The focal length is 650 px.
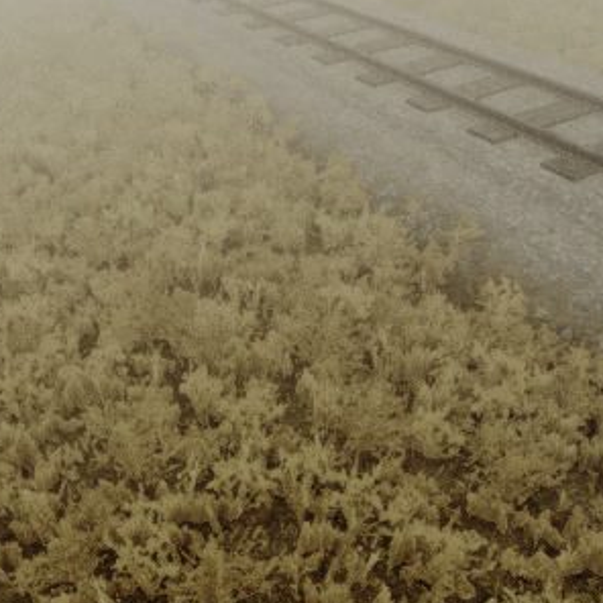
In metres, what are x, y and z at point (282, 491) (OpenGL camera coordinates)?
(-0.22, -1.59, -5.70)

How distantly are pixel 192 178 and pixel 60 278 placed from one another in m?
2.80

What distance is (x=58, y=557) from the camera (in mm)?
4568

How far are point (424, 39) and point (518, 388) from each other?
8393mm

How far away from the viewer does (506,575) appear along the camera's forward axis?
5471mm

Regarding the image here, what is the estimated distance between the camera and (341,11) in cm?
1393

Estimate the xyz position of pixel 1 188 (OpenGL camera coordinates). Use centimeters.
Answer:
(-419, 158, -838)

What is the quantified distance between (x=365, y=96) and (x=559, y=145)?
2994mm

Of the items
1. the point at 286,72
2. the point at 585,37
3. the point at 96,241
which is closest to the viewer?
the point at 96,241

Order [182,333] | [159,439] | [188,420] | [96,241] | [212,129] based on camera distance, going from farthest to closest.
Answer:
[212,129], [96,241], [182,333], [188,420], [159,439]

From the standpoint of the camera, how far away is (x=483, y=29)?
574 inches

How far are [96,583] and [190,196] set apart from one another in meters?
6.09

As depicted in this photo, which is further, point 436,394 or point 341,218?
point 341,218

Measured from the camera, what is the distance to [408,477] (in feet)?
18.8

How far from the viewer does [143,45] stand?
13492mm

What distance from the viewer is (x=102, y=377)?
240 inches

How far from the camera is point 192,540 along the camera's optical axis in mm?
5147

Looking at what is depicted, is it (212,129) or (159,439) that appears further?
(212,129)

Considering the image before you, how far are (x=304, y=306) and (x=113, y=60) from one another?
8.28 meters

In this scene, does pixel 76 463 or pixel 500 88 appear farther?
pixel 500 88

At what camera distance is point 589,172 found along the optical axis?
8.98 metres

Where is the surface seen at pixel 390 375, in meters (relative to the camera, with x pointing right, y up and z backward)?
(0.81, -0.73, -6.95)

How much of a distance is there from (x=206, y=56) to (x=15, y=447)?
9.38 metres
